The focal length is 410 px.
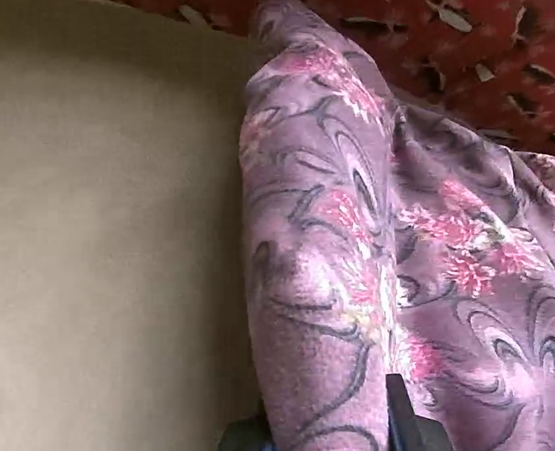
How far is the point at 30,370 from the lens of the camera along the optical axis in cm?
13.7

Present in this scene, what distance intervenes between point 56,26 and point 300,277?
241mm

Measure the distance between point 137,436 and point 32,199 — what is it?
0.374 ft

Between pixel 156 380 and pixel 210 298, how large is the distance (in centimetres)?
4.4

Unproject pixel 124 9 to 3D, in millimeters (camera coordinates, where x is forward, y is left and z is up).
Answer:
(243, 110, 152)

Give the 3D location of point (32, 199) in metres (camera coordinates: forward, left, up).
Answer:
(0.166, 0.115, 0.016)

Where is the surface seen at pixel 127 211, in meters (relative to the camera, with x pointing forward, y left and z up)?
(0.179, 0.069, 0.008)

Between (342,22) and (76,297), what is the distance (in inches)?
9.79

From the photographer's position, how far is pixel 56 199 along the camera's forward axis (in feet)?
0.557

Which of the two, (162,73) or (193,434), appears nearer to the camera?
(193,434)

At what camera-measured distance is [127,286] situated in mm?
165

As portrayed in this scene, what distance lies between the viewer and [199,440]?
0.151 meters

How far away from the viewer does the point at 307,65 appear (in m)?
0.150

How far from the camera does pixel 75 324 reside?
0.151 meters

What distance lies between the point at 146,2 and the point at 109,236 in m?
0.185

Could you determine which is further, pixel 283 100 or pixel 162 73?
pixel 162 73

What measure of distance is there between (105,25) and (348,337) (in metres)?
0.248

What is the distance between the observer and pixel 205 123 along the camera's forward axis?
21.5 cm

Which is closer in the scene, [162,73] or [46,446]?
[46,446]

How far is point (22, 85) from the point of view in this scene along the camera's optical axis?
0.185 metres

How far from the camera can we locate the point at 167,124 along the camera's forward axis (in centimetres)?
20.5
